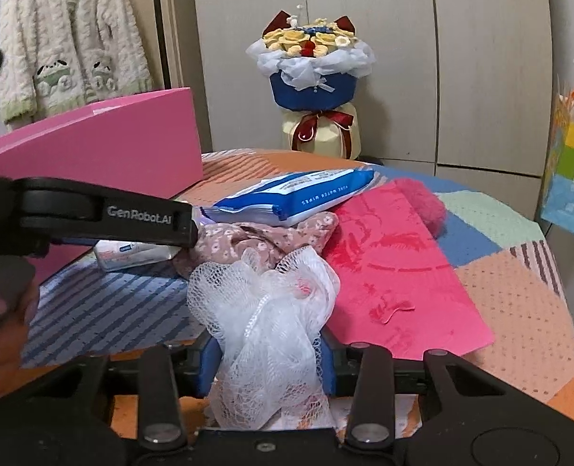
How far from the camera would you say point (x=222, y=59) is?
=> 99.6 cm
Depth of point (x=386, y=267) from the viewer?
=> 19.3 cm
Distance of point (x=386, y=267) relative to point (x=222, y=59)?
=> 101.3 cm
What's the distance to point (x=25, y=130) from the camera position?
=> 34.5 cm
